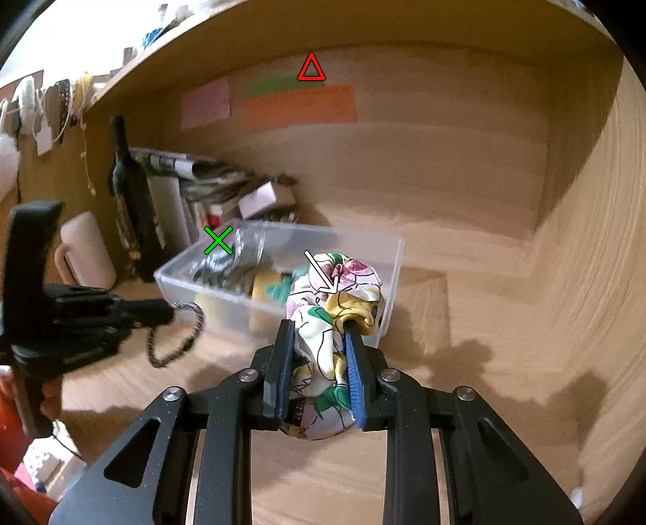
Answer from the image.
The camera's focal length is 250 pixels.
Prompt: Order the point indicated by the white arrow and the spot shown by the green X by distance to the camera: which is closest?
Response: The nearer one is the point indicated by the white arrow.

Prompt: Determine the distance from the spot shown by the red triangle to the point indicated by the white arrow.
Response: That's roughly 38.0 cm.

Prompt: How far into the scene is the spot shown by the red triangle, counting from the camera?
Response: 30.1 cm from the camera.

